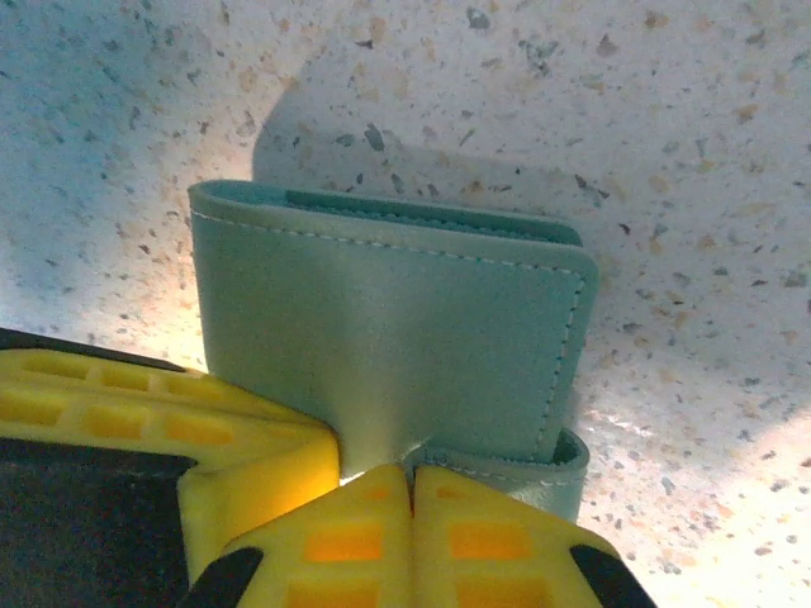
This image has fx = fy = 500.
Query: What translation, sideways and vertical only, points the jaws at the card holder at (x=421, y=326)? I need it in cm. Roughly is fine. Number only. Positive means right and down.
Result: (0, -3)
Query: Depth estimate for the card holder, please. I need it in cm. Roughly is fine. Number only.
Result: 8
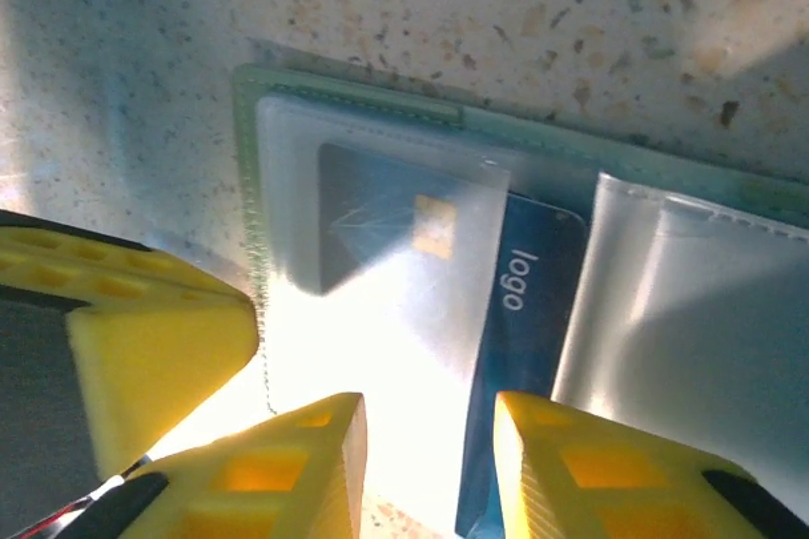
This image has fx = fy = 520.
Query: What translation, sideways and vertical only, points the jaws at the dark blue credit card at (x=543, y=238)? I need it in cm. Roughly is fine. Number only. Count right and down as positive.
Result: (2, -3)
Query: Depth estimate for the dark blue credit card at (x=543, y=238), please. I need it in cm. Roughly is fine. Number only.
Result: 8
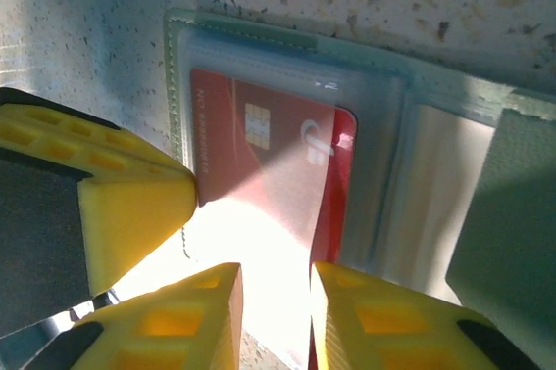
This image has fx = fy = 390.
Query: What translation, sideways and vertical only, points the jaws at the red credit card? I need it in cm. Roughly is fine. Number only. Use signs: + is right and down.
Result: (0, -3)
Query: Depth estimate for the red credit card, please. I need it in cm. Roughly is fine. Number only.
Result: 10
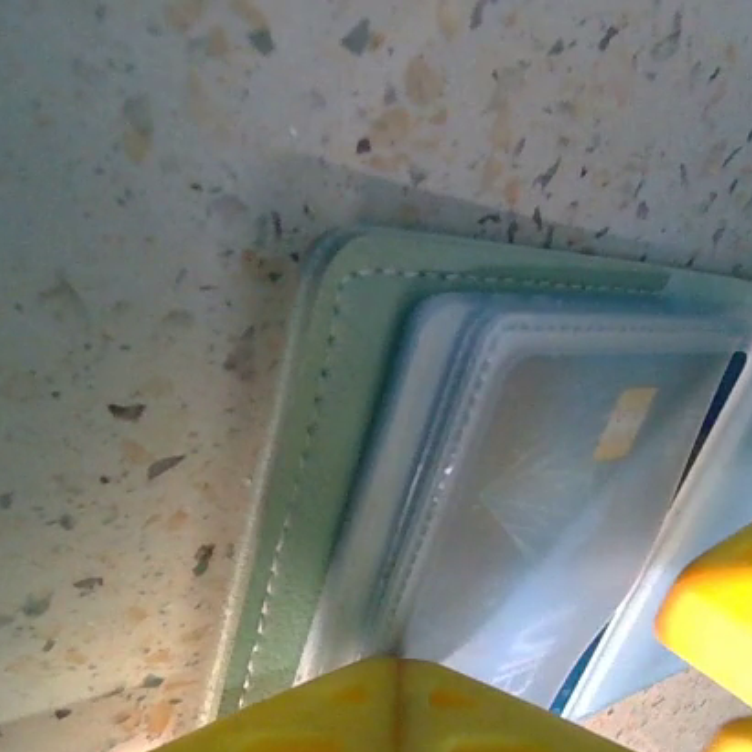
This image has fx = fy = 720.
Query: What translation, sideways and vertical only, points the jaws at the grey-green bifold card holder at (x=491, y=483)? I need it in cm. Roughly is fine. Number only. Use signs: + is right and down.
Result: (1, -3)
Query: Depth estimate for the grey-green bifold card holder, please. I need it in cm. Roughly is fine. Number only.
Result: 9
